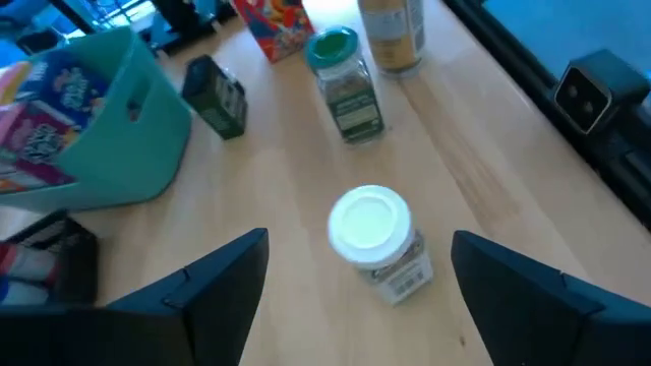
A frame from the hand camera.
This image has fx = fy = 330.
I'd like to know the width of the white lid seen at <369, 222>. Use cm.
4.6 centimeters

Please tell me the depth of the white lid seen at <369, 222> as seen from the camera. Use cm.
17.6 centimeters

